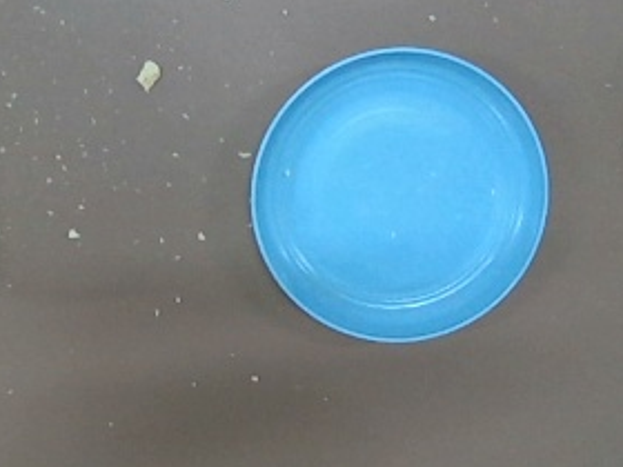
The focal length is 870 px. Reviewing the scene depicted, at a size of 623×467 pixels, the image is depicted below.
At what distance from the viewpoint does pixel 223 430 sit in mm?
626

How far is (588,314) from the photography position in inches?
24.58

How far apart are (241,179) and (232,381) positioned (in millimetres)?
146

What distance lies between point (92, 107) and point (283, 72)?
0.432 ft

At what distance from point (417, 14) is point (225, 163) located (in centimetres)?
16.3

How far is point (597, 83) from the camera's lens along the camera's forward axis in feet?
1.942

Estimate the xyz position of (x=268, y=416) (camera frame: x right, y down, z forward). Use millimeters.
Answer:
(-32, 132, 626)

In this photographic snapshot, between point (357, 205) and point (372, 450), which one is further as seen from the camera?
point (372, 450)

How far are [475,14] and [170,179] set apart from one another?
23.4 cm

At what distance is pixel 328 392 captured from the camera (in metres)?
0.625

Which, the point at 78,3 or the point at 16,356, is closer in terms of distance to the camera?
the point at 78,3

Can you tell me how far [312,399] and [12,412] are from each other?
217 millimetres

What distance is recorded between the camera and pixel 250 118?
58.3 centimetres

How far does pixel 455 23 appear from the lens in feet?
1.898

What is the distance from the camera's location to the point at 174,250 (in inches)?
23.54

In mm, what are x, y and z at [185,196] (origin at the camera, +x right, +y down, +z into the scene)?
(-87, -26, 591)

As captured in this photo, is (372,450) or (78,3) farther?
(372,450)

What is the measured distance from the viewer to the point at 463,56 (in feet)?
1.913

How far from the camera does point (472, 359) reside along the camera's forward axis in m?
0.626

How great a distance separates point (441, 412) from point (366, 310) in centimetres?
9.9

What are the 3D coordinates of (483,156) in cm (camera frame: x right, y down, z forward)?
(11.6, -5.3, 59.0)
